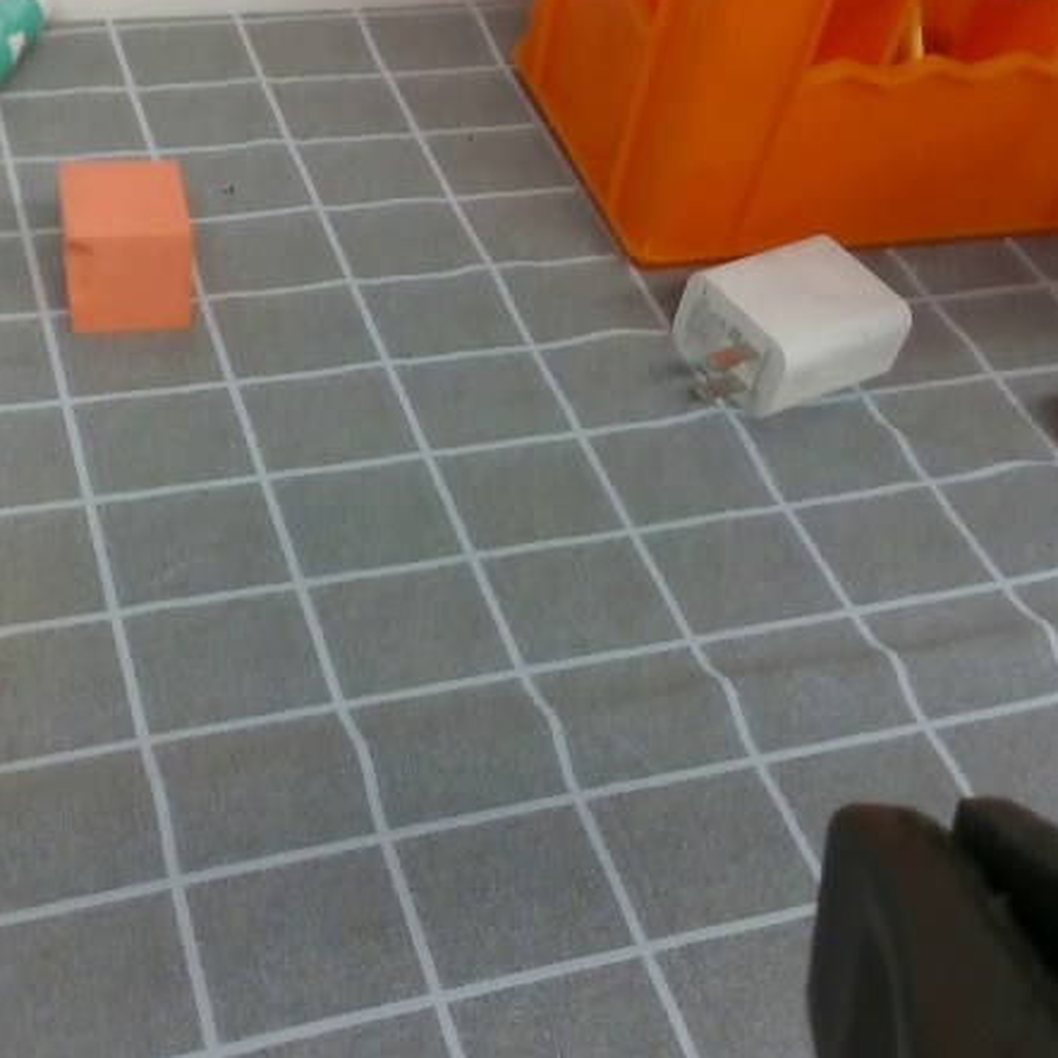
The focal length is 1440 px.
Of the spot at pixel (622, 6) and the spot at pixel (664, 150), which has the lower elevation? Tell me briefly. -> It's the spot at pixel (664, 150).
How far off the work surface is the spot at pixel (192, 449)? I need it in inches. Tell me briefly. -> Its height is 0.0 inches.
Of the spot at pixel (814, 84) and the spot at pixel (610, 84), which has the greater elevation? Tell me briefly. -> The spot at pixel (814, 84) is higher.
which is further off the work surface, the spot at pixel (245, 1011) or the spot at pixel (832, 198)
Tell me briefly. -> The spot at pixel (832, 198) is higher.
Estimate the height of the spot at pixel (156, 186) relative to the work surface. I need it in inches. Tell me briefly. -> Its height is 1.5 inches.
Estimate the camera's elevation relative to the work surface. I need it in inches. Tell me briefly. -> The camera is at 11.6 inches.
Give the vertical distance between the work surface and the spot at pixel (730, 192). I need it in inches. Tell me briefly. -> It's 1.2 inches up.
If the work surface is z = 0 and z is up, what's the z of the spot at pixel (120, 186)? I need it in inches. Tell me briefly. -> Its height is 1.5 inches.
